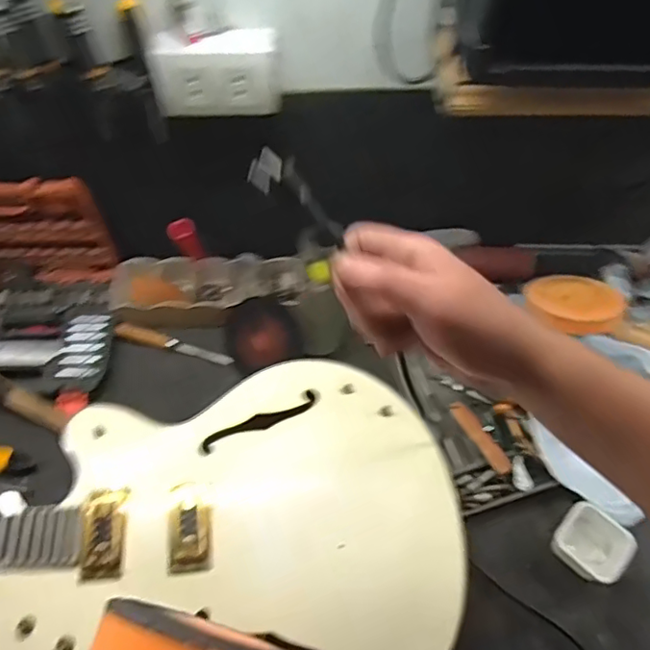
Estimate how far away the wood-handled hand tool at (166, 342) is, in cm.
84.5
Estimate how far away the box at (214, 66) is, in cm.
61.2
